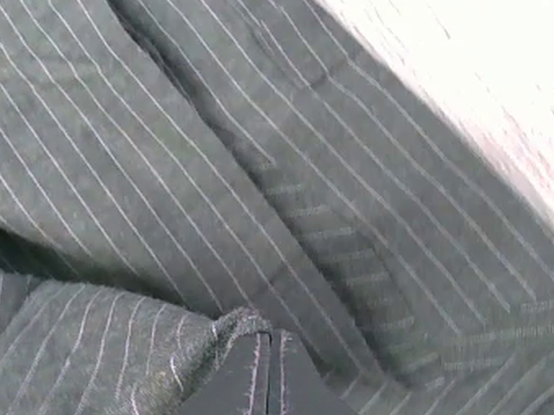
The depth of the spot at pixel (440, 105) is 30.8 cm.
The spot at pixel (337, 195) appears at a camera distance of 30.0 cm.
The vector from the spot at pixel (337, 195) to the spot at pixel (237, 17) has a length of 9.7 cm.
